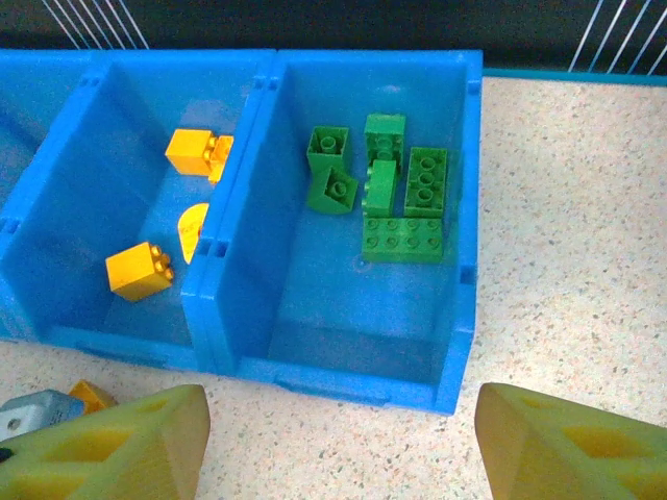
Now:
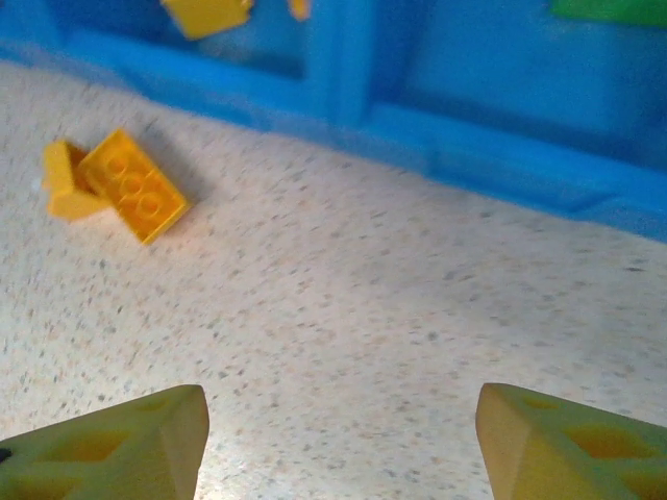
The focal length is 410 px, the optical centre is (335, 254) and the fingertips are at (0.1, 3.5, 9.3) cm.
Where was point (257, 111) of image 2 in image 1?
[172, 362]
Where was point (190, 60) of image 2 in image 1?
[125, 341]
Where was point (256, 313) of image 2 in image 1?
out of view
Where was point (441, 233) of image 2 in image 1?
[312, 423]
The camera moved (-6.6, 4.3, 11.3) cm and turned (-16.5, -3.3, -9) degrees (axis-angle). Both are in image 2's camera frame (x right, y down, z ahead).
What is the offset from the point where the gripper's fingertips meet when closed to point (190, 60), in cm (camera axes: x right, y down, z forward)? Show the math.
Same point in image 1: (125, 341)
Lens distortion: small
With the camera's turn undone = (125, 341) rotated by (16.5, 3.3, 9) degrees = (154, 190)
Disparity in y = 190 - 60 = 130 px
Pixels from centre = 190 - 254 = -64 px
Depth = (focal length * move down - pixels from centre * move ahead) / disparity = (410 * 4.3 - (-64) * 11.3) / 130 = (1763 - (-723.2)) / 130 = 2486.2 / 130 = 19.1 cm
Right of the camera = (x - centre x) * depth / focal length = (190 - 335) * 19.1 / 410 = -6.8 cm
Down from the camera = (y - centre y) * depth / focal length = (60 - 254) * 19.1 / 410 = -9.0 cm
From the fingertips = (right, down, depth) - fingertips = (-6.8, -9.0, 19.1) - (0.1, 3.5, 9.3) = (-6.9, -12.5, 9.8) cm
Between the fingers? no
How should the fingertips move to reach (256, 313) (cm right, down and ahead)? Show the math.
Same point in image 1: out of view, so can't triangulate
Depth by eye ~ 21.7 cm
Right of the camera = (x - centre x) * depth / focal length = (256 - 335) * 21.7 / 410 = -4.2 cm
Down from the camera = (y - centre y) * depth / focal length = (313 - 254) * 21.7 / 410 = 3.1 cm
From the fingertips = (right, down, depth) - fingertips = (-4.2, 3.1, 21.7) - (0.1, 3.5, 9.3) = (-4.3, -0.4, 12.4) cm
Between the fingers? no
